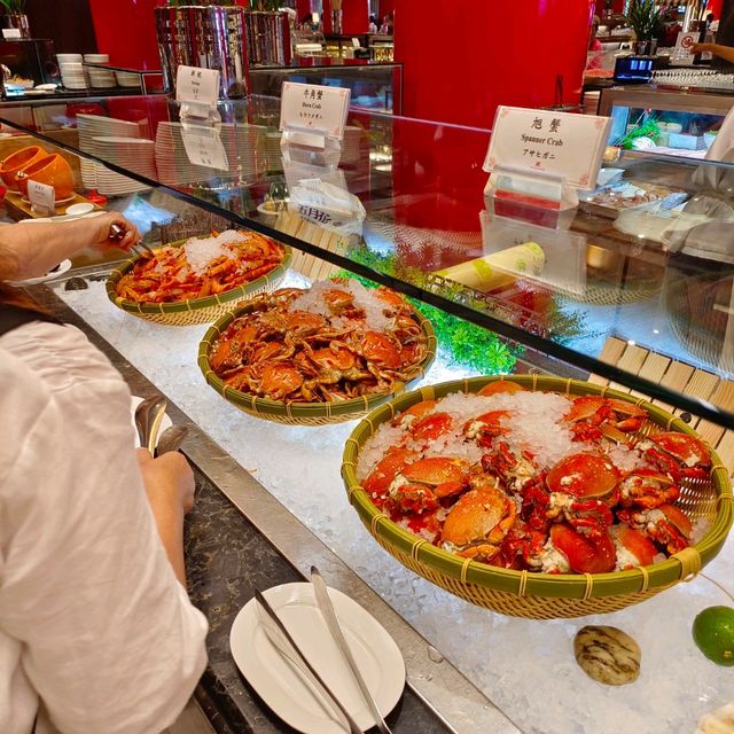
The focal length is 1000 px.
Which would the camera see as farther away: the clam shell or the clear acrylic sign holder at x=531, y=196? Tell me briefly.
That would be the clear acrylic sign holder.

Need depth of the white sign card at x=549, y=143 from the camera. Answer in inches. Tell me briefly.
The depth is 50.9 inches.

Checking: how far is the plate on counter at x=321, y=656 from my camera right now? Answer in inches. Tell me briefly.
44.3 inches from the camera.

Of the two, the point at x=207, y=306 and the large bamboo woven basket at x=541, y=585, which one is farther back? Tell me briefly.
It would be the point at x=207, y=306.

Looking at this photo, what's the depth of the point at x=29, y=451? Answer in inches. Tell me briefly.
It's 31.2 inches away.

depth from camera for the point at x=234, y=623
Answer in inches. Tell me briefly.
About 46.3 inches from the camera.

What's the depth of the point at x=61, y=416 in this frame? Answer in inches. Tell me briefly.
It's roughly 31.9 inches from the lens.

